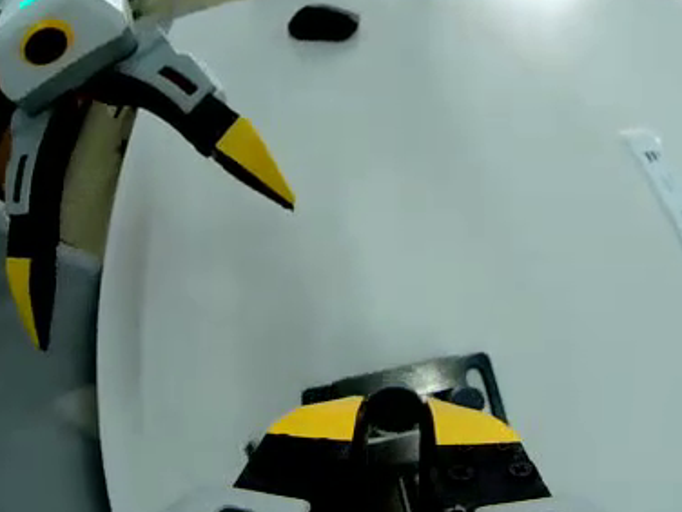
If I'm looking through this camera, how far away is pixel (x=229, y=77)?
439 millimetres
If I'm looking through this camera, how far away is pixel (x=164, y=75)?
169 millimetres
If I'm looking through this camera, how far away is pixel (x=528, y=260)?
290 millimetres
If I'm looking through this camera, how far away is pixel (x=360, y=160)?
354 millimetres
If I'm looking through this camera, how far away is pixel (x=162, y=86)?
167 millimetres
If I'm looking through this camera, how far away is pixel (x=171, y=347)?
294 millimetres
